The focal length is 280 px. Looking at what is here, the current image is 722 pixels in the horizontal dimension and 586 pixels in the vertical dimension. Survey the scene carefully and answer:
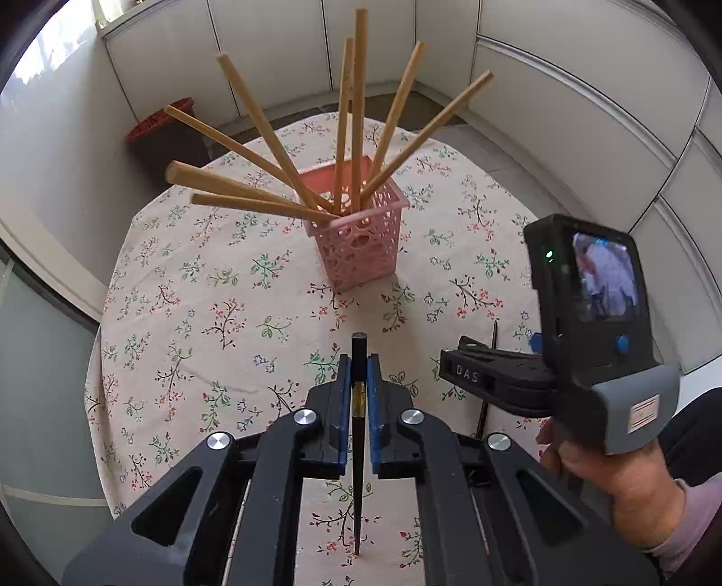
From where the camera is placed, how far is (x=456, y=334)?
9.66 inches

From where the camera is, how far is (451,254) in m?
0.289

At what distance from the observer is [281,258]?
299mm

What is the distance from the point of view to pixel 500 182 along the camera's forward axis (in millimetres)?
735

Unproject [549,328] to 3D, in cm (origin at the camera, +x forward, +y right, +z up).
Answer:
(10.6, 8.7, -1.5)

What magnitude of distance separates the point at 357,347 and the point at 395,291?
161 millimetres

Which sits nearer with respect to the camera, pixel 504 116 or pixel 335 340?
pixel 335 340

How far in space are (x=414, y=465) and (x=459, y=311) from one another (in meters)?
0.210

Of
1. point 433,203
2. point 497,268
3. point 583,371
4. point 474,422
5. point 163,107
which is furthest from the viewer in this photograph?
point 163,107

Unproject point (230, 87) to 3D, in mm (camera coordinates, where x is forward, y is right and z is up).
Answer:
(756, -503, 799)

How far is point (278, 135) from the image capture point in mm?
410

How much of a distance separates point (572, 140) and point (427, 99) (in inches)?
30.56

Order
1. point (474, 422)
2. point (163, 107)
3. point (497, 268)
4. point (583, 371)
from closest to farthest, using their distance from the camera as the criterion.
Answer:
point (583, 371) → point (474, 422) → point (497, 268) → point (163, 107)

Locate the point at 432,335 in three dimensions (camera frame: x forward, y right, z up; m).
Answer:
(0.247, 0.065, -0.036)

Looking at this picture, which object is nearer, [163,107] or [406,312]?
[406,312]

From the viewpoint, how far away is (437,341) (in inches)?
9.60

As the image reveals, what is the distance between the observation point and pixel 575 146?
0.505 metres

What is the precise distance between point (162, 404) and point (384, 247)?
0.277 metres

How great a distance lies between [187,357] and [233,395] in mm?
71

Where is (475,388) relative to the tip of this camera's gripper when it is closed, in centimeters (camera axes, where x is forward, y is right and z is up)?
(1.4, 6.6, -1.9)

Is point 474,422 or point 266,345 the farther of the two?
point 266,345

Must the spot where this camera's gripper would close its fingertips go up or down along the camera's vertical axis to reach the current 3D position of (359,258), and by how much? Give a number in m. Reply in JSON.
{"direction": "up", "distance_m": 0.067}

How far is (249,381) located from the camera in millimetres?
234

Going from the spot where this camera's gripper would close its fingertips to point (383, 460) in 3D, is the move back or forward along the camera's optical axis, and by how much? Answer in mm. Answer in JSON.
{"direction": "back", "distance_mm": 68}

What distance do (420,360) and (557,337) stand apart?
14.6 centimetres

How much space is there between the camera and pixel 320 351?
0.246 metres

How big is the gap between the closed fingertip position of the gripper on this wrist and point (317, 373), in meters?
0.118
